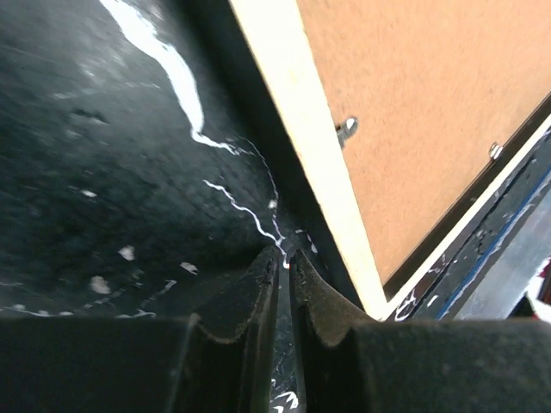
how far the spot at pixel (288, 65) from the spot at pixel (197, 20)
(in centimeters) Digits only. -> 2.5
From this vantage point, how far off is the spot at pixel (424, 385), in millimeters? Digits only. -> 29
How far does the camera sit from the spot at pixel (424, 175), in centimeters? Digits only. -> 19.0
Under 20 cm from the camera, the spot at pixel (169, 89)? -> Yes
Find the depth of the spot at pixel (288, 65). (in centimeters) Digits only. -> 8.9
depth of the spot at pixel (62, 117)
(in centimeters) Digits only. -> 8.2
